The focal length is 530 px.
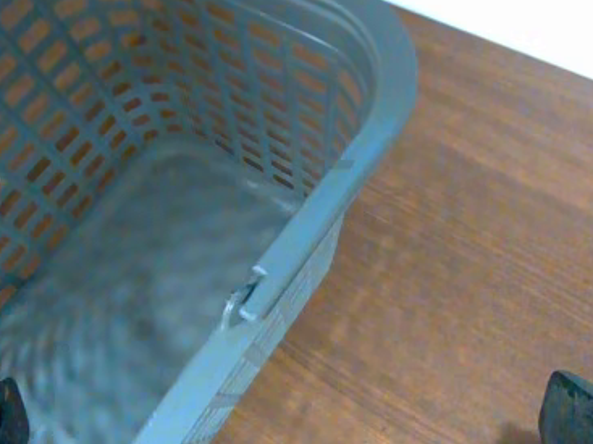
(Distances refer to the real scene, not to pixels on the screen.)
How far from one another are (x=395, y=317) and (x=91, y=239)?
301 mm

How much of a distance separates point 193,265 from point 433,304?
228 mm

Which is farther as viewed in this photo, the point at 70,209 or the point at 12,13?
the point at 70,209

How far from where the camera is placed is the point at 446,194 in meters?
0.53

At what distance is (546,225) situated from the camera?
510 millimetres

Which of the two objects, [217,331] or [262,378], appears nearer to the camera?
[217,331]

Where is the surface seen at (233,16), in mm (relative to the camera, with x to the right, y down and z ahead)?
(-41, -132, 335)

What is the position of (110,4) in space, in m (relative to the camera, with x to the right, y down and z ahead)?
(-0.142, -0.167, 0.396)

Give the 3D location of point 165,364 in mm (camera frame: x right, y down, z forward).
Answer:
(-117, 126, 464)

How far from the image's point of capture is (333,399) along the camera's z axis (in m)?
0.47

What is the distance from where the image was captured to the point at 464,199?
1.734 ft

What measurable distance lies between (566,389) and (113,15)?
1.395ft

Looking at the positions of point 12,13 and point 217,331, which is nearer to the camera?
point 217,331

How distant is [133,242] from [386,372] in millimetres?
267

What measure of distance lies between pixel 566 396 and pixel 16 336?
19.69 inches

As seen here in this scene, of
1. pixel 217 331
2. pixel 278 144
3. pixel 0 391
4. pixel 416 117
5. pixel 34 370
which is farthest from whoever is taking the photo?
pixel 416 117

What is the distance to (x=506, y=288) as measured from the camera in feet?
1.61

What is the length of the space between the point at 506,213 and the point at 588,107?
6.12 inches

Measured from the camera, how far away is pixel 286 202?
50.9 centimetres

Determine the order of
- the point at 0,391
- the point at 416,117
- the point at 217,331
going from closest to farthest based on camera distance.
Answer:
1. the point at 0,391
2. the point at 217,331
3. the point at 416,117

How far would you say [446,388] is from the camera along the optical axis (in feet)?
1.52

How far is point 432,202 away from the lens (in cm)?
53.1

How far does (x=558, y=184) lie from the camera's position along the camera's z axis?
1.720ft
